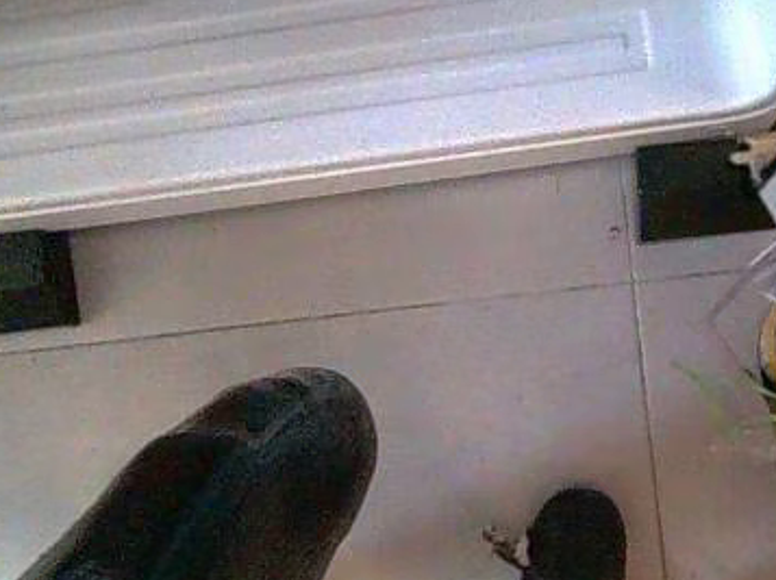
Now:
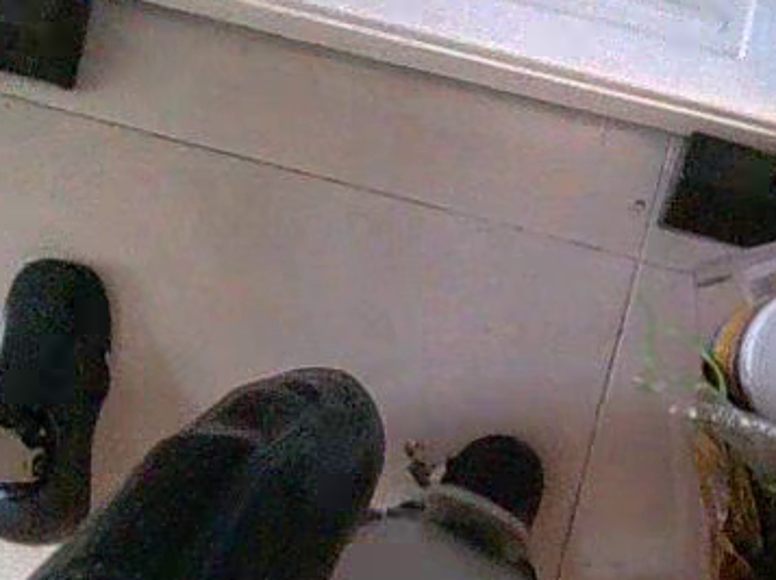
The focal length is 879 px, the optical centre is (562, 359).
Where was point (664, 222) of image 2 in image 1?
[643, 239]
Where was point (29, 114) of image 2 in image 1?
[52, 358]
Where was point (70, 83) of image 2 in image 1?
[77, 319]
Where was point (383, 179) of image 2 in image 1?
[377, 297]
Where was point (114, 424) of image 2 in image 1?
out of view
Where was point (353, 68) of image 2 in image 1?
[314, 209]
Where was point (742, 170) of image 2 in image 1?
[694, 164]
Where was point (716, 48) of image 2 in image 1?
[627, 68]
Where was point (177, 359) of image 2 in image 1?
hidden
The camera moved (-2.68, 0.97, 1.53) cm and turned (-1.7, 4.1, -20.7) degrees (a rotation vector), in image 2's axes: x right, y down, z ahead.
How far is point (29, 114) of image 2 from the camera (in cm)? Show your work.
Same point in image 1: (52, 358)
Lens distortion: small
Without the rotation = (52, 358) rotated by (1.7, -4.1, 20.7) degrees = (4, 131)
Shift in x = 4 - 29 = -25 px
Pixels from centre = 4 - 562 = -558 px
Depth = (focal length * move right - pixels from centre * move ahead) / shift = (879 * (-2.68) - (-558) * 1.53) / (-25) = (-2355.72 - (-853.74)) / (-25) = -1501.98 / (-25) = 60.1 cm
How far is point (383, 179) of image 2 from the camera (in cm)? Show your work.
Same point in image 1: (377, 297)
Lens distortion: small
Without the rotation = (377, 297) rotated by (1.7, -4.1, 20.7) degrees = (350, 196)
Shift in x = 350 - 383 = -33 px
Pixels from centre = 350 - 562 = -212 px
Depth = (focal length * move right - pixels from centre * move ahead) / shift = (879 * (-2.68) - (-212) * 1.53) / (-33) = (-2355.72 - (-324.36)) / (-33) = -2031.36 / (-33) = 61.6 cm
